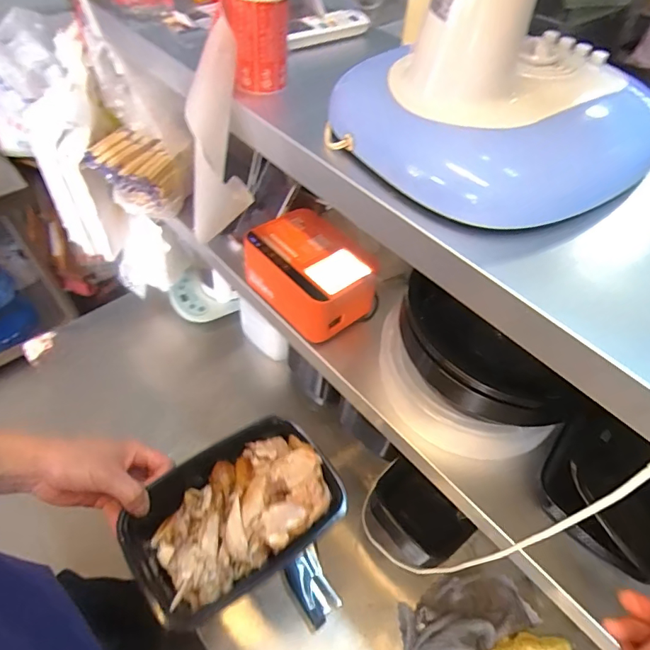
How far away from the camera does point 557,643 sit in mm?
623

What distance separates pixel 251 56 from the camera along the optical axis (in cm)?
40.3

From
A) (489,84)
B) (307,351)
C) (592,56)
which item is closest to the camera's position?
(489,84)

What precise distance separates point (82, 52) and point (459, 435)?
75.8 centimetres

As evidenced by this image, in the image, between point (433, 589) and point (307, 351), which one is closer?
point (307, 351)

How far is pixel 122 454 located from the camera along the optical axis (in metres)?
0.459

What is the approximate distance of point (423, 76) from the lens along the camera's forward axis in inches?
13.31

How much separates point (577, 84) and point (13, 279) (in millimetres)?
1735

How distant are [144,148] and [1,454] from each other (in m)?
0.483

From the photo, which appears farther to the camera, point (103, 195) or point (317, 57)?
point (103, 195)

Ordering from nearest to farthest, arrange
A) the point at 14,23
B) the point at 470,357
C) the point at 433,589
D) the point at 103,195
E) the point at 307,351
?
the point at 470,357 → the point at 307,351 → the point at 433,589 → the point at 103,195 → the point at 14,23

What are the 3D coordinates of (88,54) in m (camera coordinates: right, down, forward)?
(-0.349, -0.401, 0.645)

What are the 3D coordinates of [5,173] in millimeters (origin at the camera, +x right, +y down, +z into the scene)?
(-883, -419, 1223)

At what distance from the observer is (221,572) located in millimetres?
442

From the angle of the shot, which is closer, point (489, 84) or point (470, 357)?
point (489, 84)

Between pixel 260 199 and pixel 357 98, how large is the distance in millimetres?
468

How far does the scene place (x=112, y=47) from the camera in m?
0.605

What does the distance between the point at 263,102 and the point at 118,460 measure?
387 millimetres

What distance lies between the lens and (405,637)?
633 millimetres

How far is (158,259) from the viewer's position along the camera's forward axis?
0.883 meters

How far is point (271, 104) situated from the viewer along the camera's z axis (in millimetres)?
432

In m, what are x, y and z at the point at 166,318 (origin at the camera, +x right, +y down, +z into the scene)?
(-0.353, -0.016, 0.988)

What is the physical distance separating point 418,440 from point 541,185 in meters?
0.326
